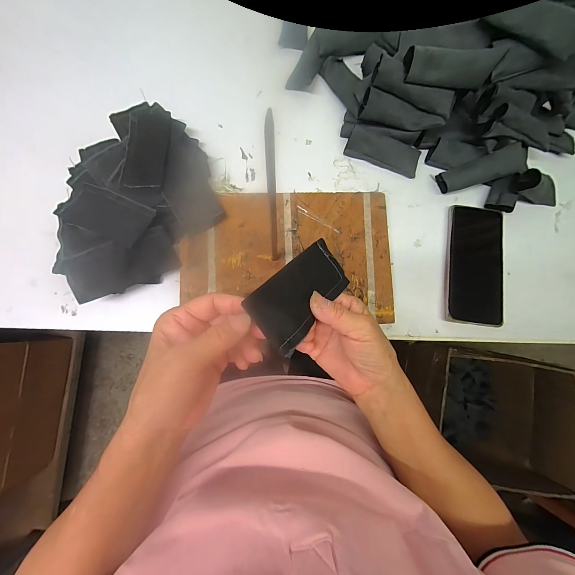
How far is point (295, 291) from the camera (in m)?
0.229
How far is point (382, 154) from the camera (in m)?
0.356
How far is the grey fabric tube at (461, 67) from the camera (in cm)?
30.8
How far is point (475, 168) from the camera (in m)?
0.349
